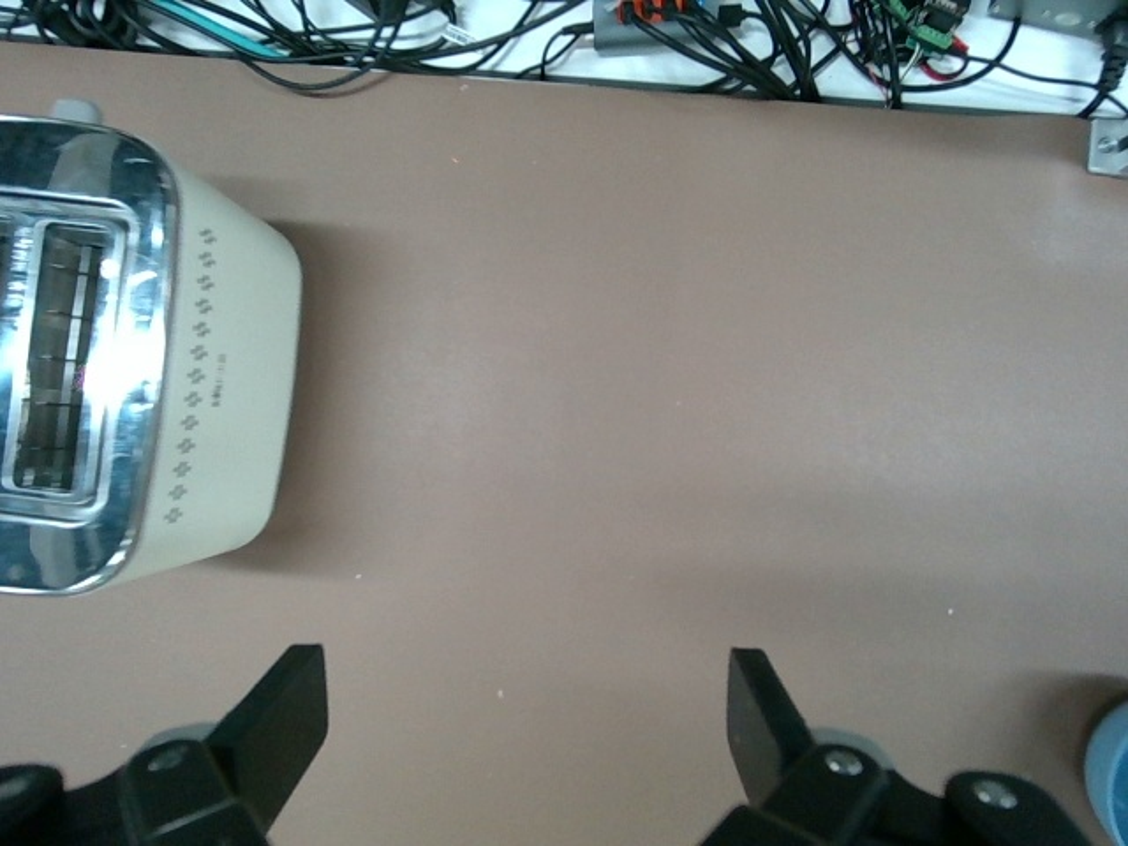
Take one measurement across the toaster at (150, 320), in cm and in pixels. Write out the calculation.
Actual span ≈ 23.1 cm
Opposite edges: (150, 147), (150, 571)
Span in the image = 571 − 147 = 424 px
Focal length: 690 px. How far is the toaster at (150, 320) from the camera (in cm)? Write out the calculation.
Depth = focal length × actual span / span in the image = 690 × 23.1 / 424 = 37.6 cm
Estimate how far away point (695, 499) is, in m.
0.511
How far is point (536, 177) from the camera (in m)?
0.522
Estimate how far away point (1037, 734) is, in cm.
49.7
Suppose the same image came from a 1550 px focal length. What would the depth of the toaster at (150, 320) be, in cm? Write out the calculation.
Depth = focal length × actual span / span in the image = 1550 × 23.1 / 424 = 84.4 cm
